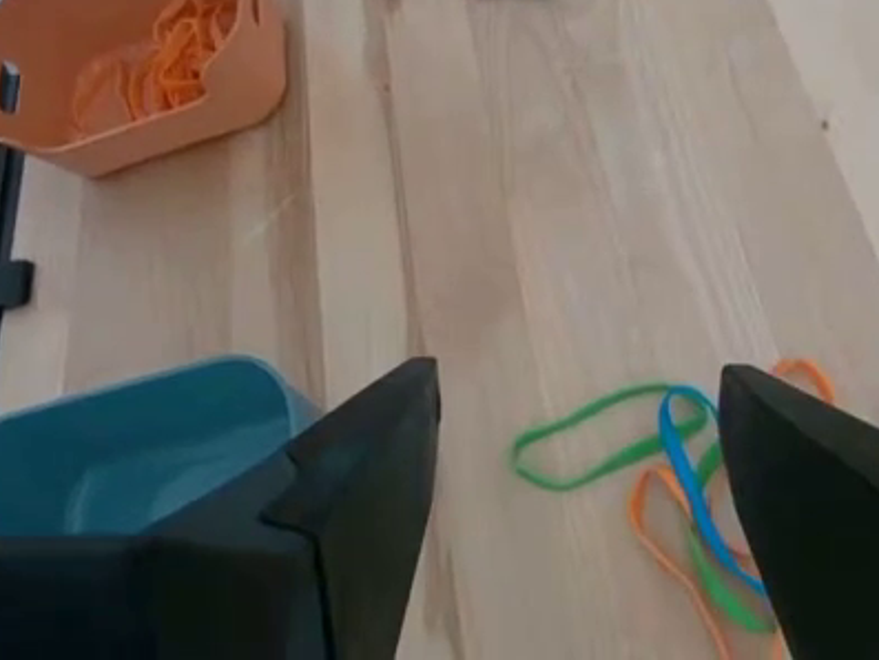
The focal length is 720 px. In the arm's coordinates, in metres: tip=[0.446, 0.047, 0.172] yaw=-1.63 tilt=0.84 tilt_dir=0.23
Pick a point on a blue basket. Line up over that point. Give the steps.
Blue basket: pixel (89, 463)
Where the gripper would land: (686, 509)
Offset right in the image ≈ -0.254 m
Offset up in the image ≈ 0.022 m
Image right, in the arm's axes = (cos(yaw), sin(yaw)) = (cos(-1.63), sin(-1.63)) = (-0.059, -0.998)
Image up, in the arm's axes = (-sin(yaw), cos(yaw)) = (0.998, -0.059)
Move = offset right × image right + offset up × image up = -0.254 × (-0.059, -0.998) + 0.022 × (0.998, -0.059) = (0.037, 0.252) m
Target = tip + move = (0.446, 0.047) + (0.037, 0.252) = (0.483, 0.299) m
Distance to move = √(0.037² + 0.252²) = 0.255 m
Lined up before moving (within 0.02 m)? 0.255 ≥ 0.02, so no
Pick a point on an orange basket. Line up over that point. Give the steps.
Orange basket: pixel (80, 14)
Where the gripper would land: (686, 509)
Offset right in the image ≈ -0.305 m
Offset up in the image ≈ 0.266 m
Image right, in the arm's axes = (cos(yaw), sin(yaw)) = (cos(-1.63), sin(-1.63)) = (-0.059, -0.998)
Image up, in the arm's axes = (-sin(yaw), cos(yaw)) = (0.998, -0.059)
Move = offset right × image right + offset up × image up = -0.305 × (-0.059, -0.998) + 0.266 × (0.998, -0.059) = (0.283, 0.289) m
Target = tip + move = (0.446, 0.047) + (0.283, 0.289) = (0.729, 0.336) m
Distance to move = √(0.283² + 0.289²) = 0.404 m
Lined up before moving (within 0.02 m)? 0.404 ≥ 0.02, so no
